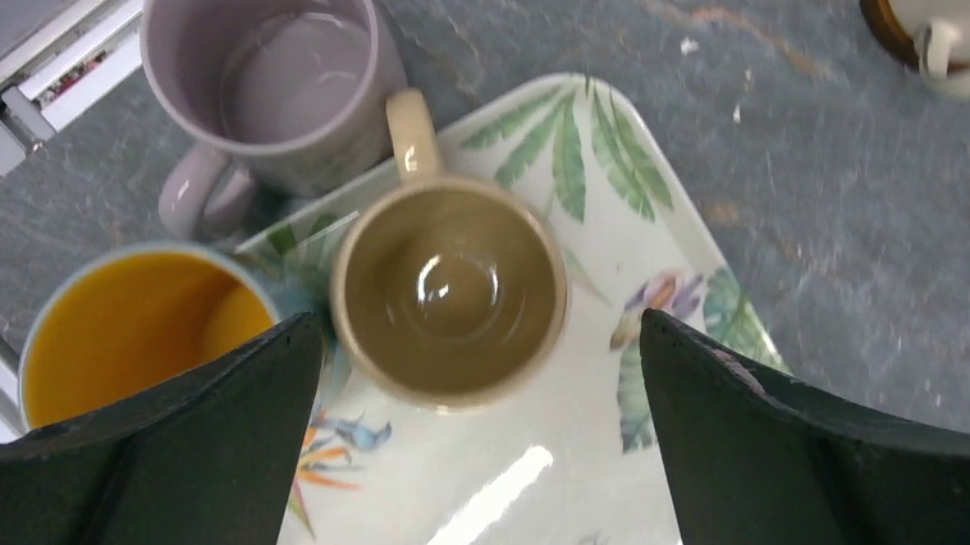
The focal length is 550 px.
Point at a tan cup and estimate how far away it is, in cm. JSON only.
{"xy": [447, 298], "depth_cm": 28.8}
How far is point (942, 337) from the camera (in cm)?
31.8
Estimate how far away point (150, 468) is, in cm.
7.4
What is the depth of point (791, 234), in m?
0.313
